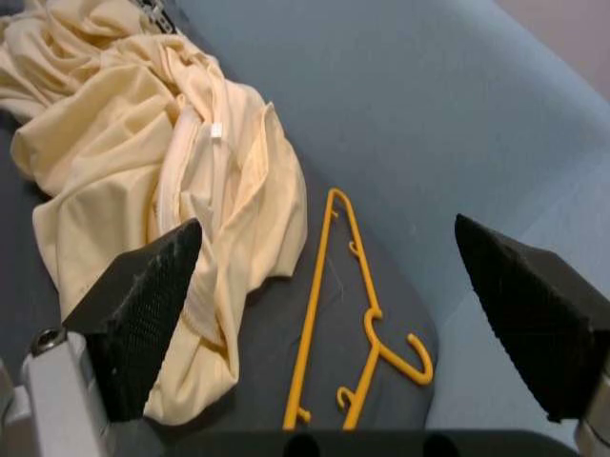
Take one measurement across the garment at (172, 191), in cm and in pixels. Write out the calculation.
True size ≈ 27.6 cm
Opposite edges: (35, 231), (296, 157)
Size in pixels = √((296 − 35)² + (231 − 157)²) = 271 px
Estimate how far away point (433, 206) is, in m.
0.571
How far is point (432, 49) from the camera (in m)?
0.523
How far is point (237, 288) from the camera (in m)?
0.288
